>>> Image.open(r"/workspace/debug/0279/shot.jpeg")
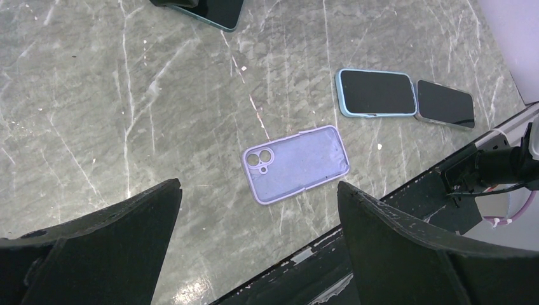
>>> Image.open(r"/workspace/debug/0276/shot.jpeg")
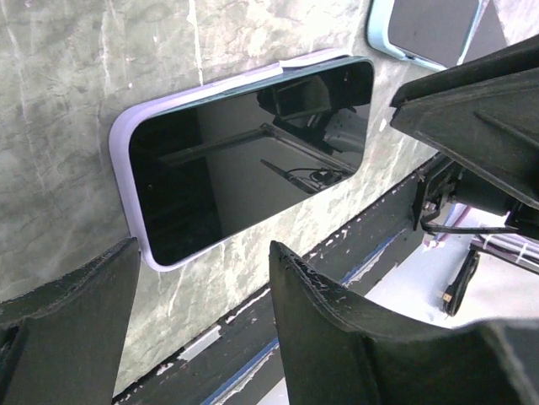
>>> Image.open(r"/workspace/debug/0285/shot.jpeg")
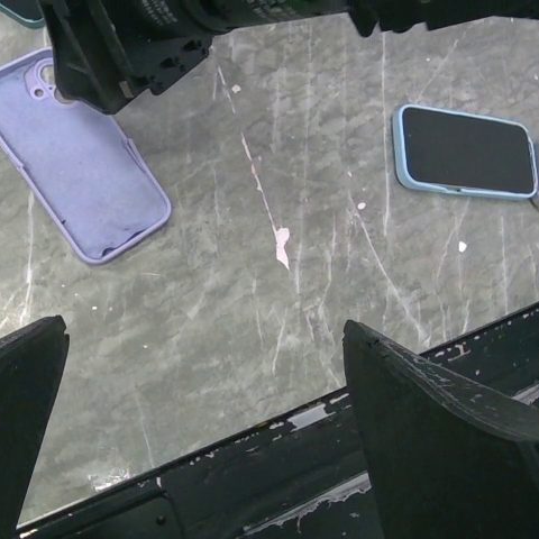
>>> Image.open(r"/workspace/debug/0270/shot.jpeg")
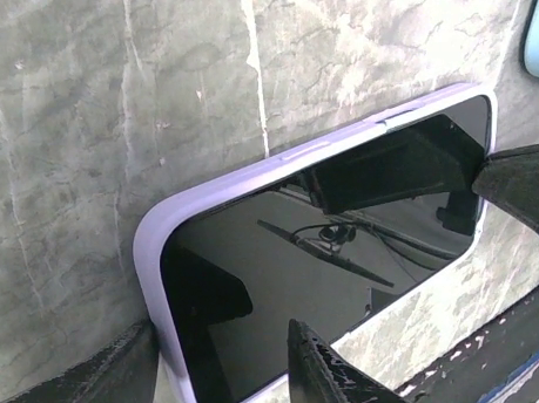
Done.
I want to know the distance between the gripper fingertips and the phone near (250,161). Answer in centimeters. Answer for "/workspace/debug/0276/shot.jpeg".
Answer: Approx. 5.1 cm.
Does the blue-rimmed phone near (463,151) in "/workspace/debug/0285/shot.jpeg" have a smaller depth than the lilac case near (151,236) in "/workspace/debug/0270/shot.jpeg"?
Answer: No.
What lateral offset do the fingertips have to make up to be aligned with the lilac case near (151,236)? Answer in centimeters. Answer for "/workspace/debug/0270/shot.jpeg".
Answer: Left by 1.7 cm.
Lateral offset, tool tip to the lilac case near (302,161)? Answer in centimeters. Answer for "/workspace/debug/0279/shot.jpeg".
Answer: Right by 5.1 cm.
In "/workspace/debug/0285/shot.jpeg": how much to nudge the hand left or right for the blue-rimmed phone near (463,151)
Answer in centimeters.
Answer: Right by 22.3 cm.
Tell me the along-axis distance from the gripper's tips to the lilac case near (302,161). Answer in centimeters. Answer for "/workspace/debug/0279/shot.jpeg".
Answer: Approx. 15.3 cm.
